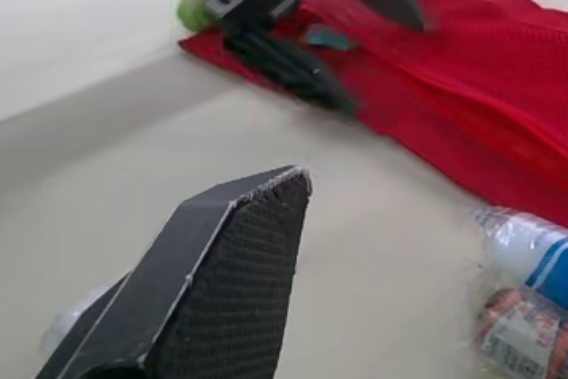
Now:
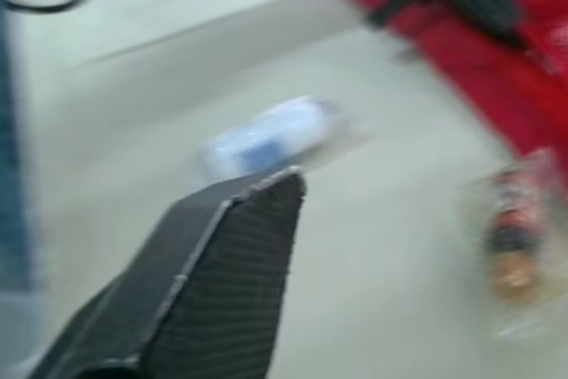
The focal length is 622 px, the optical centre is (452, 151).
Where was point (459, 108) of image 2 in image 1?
[399, 178]
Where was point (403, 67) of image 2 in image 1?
[318, 138]
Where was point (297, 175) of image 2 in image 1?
on the gripper
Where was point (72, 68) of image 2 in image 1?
out of view
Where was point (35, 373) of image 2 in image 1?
on the gripper
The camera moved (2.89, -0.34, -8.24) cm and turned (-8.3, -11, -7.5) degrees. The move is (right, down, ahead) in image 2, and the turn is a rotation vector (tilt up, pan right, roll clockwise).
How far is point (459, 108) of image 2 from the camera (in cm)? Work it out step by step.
Same point in image 1: (399, 178)
Lens distortion: small
Corrected for the turn = (399, 178) rotated by (8.3, 11, 7.5) degrees = (522, 88)
Parallax in x = 522 - 459 = 63 px
Pixels from centre = 522 - 452 = 70 px
Depth = (focal length * move right - pixels from centre * move ahead) / parallax = (622 * 2.89 - 70 * (-8.24)) / 63 = (1797.58 - (-576.8)) / 63 = 2374.38 / 63 = 37.7 cm
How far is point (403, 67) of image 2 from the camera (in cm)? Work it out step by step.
Same point in image 1: (318, 138)
Lens distortion: small
Corrected for the turn = (318, 138) rotated by (8.3, 11, 7.5) degrees = (447, 39)
Parallax in x = 447 - 403 = 44 px
Pixels from centre = 447 - 452 = -5 px
Depth = (focal length * move right - pixels from centre * move ahead) / parallax = (622 * 2.89 - (-5) * (-8.24)) / 44 = (1797.58 - 41.2) / 44 = 1756.38 / 44 = 39.9 cm
